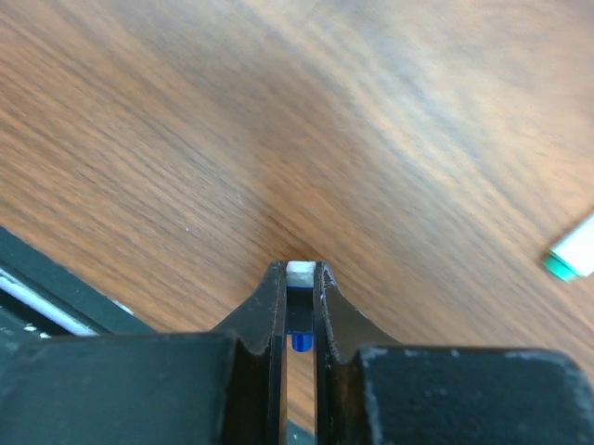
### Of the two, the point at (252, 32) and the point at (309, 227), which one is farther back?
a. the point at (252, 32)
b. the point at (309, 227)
b.

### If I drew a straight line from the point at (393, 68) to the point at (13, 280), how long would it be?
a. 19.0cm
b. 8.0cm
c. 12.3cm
a.

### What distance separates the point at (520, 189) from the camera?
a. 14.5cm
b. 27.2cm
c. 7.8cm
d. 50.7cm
a.

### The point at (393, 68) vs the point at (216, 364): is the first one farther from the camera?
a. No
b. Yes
b.

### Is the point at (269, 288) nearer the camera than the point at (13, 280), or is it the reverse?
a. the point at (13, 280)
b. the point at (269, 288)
b.

